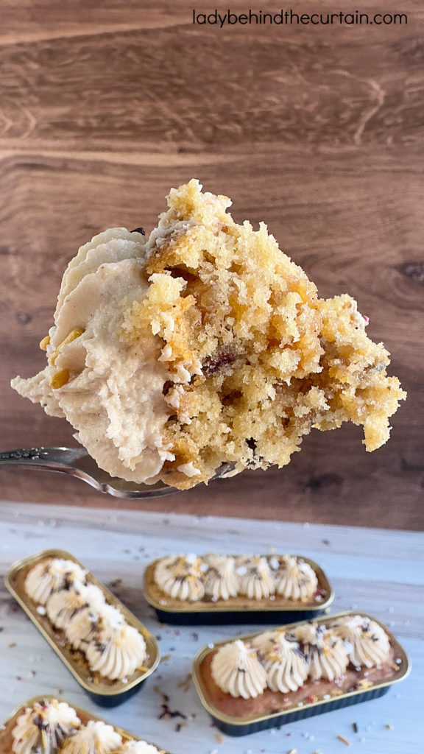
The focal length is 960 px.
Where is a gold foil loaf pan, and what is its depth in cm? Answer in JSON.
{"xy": [307, 689], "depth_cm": 62.7}
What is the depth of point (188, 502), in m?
0.805
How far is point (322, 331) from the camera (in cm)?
48.5
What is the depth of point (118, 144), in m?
0.685
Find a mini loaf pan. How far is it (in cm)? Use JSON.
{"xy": [305, 707], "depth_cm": 61.8}
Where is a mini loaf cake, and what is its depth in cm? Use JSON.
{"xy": [297, 666], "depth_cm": 63.2}
